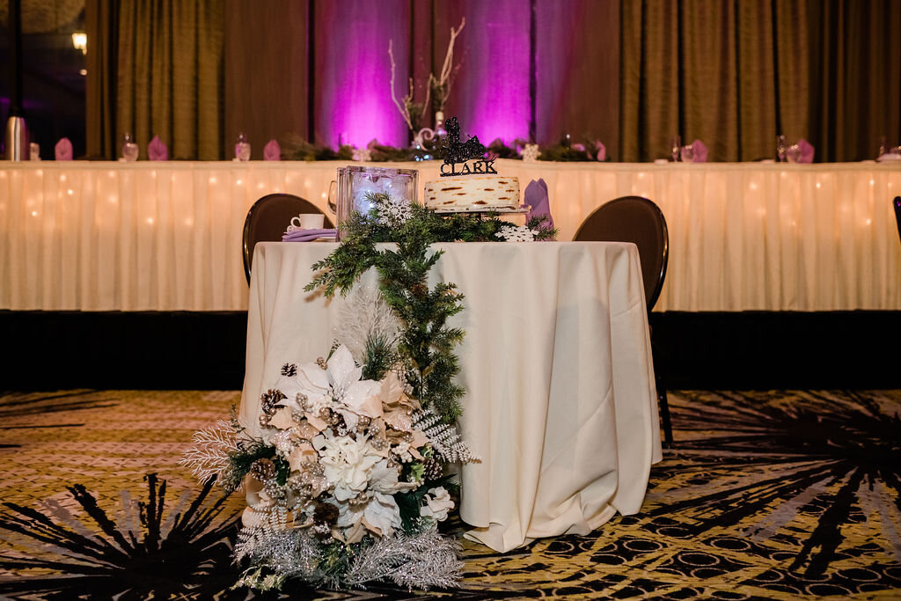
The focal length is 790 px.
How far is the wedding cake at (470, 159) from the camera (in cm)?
206.6
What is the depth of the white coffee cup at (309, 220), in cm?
249.8
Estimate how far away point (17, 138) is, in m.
4.586
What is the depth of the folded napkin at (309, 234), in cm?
230.9
